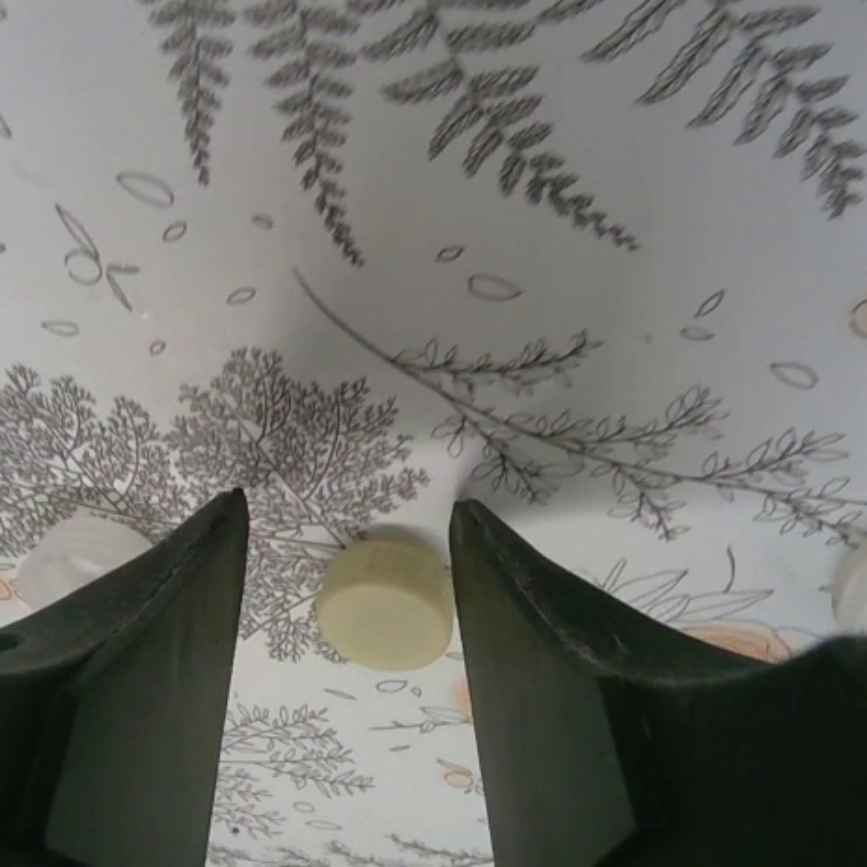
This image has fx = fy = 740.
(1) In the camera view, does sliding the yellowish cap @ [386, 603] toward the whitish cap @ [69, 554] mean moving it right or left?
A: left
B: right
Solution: A: left
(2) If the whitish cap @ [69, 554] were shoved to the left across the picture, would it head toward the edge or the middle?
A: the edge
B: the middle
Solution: A: the edge
